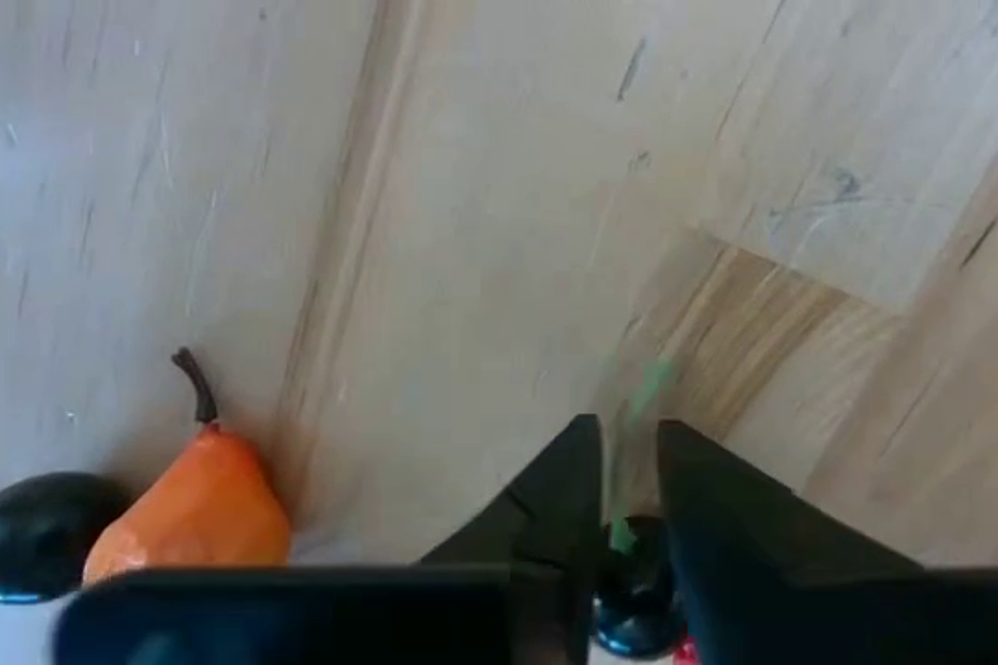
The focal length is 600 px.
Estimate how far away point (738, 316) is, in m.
0.104
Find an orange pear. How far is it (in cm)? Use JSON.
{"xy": [187, 518], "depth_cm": 10.4}
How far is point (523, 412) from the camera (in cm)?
11.2
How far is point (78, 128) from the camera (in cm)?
10.3
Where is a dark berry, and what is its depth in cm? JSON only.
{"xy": [37, 538], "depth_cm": 11.1}
